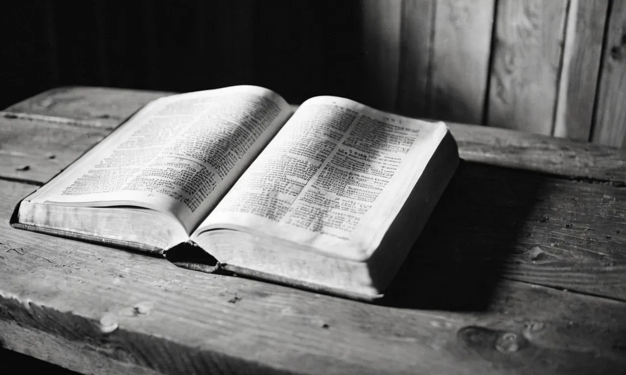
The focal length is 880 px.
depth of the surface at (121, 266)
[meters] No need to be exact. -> That's 0.60 m.
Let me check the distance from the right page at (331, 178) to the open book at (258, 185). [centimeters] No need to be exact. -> approx 5 cm
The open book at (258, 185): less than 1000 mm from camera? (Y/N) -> Y
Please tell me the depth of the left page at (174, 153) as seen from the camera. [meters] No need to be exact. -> Its depth is about 0.65 m.
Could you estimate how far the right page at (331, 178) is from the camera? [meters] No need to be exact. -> It's roughly 0.62 m from the lens.
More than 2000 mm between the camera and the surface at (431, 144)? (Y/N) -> N
